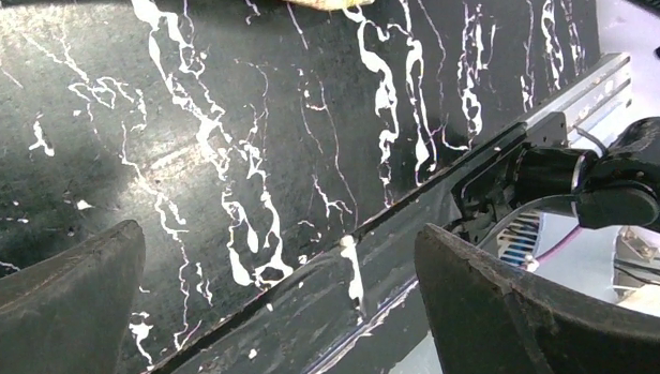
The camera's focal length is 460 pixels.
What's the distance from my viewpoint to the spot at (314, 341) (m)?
0.322 m
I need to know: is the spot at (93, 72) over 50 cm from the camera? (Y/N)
N
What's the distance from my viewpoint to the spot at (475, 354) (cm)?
10.7 cm
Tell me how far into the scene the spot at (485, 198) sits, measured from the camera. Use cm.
43.4 cm
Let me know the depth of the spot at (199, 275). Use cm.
25.4 cm
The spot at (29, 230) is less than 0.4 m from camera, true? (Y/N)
Y
